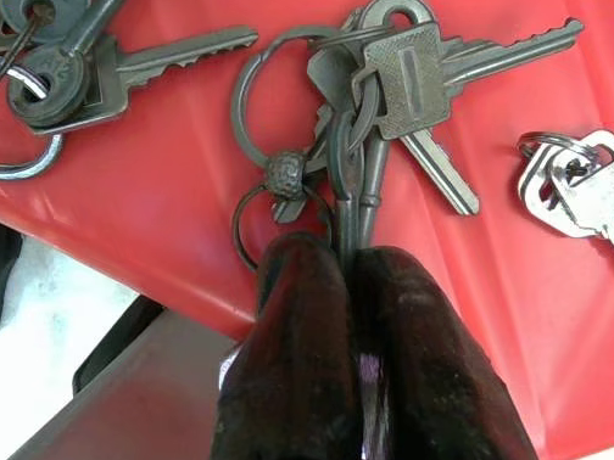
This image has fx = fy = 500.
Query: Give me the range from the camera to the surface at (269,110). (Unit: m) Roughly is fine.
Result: 0.11
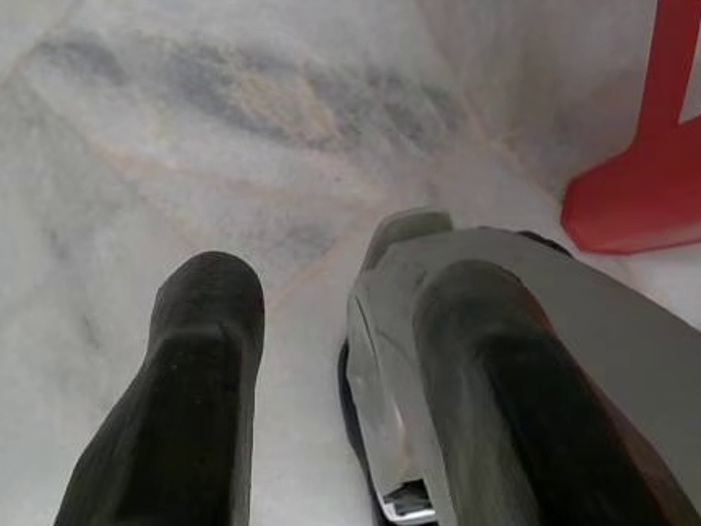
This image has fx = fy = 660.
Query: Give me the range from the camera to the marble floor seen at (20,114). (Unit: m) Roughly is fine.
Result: 0.55
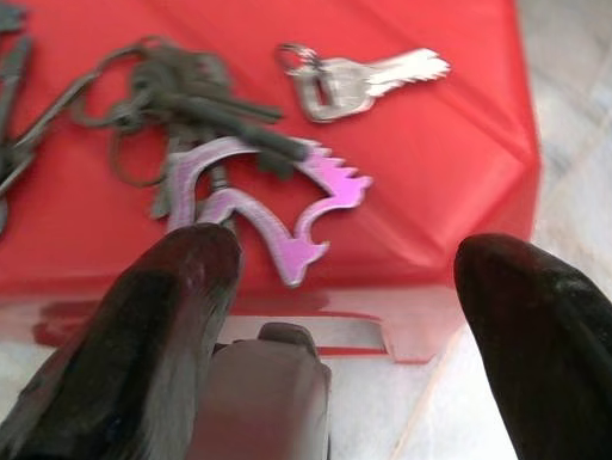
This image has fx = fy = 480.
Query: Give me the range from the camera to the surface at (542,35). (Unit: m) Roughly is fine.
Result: 0.58
